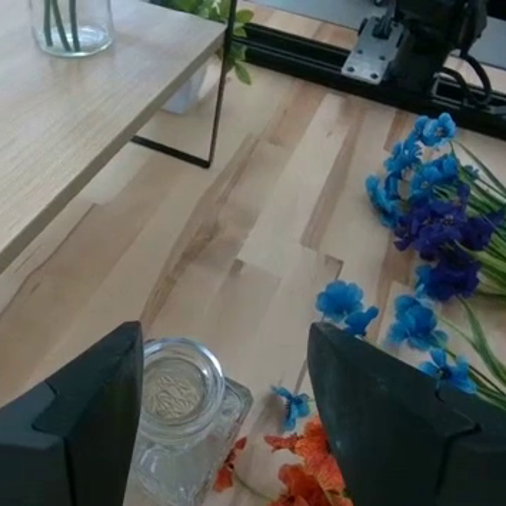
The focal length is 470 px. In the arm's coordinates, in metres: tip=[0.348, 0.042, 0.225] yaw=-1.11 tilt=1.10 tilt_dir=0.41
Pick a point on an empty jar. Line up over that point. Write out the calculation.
Empty jar: pixel (179, 420)
Spot straight below the gripper: (179, 499)
Error right in the picture ≈ -0.003 m
Error up in the picture ≈ 0.021 m
Picture right, in the arm's axes = (cos(yaw), sin(yaw)) = (cos(-1.11), sin(-1.11)) = (0.445, -0.896)
Picture up, in the arm's axes = (-sin(yaw), cos(yaw)) = (0.896, 0.445)
Move = error right × picture right + error up × picture up = -0.003 × (0.445, -0.896) + 0.021 × (0.896, 0.445) = (0.017, 0.012) m
Goal = tip + move = (0.348, 0.042) + (0.017, 0.012) = (0.365, 0.054) m
Distance to move = √(0.017² + 0.012²) = 0.021 m
Already lined up (within 0.02 m)? 0.021 ≥ 0.02, so no
